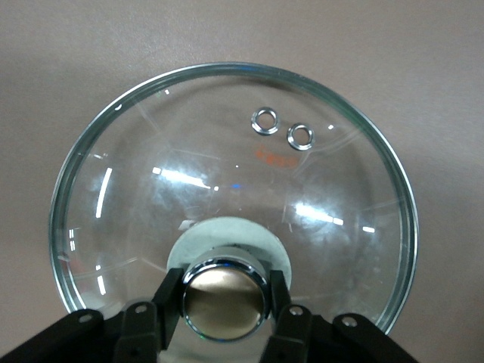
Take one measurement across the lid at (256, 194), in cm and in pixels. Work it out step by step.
Physical span ≈ 23.6 cm
Edges: (57, 184), (413, 202)
Apparent span = sqrt((413 - 57)^2 + (202 - 184)^2) = 356 px
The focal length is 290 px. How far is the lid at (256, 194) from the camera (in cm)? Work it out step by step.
Depth = focal length * physical span / apparent span = 290 * 23.6 / 356 = 19.2 cm
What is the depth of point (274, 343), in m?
0.090
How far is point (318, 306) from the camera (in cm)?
23.1
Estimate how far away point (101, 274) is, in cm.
22.3
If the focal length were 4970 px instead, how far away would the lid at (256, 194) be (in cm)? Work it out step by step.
Depth = focal length * physical span / apparent span = 4970 * 23.6 / 356 = 329.5 cm
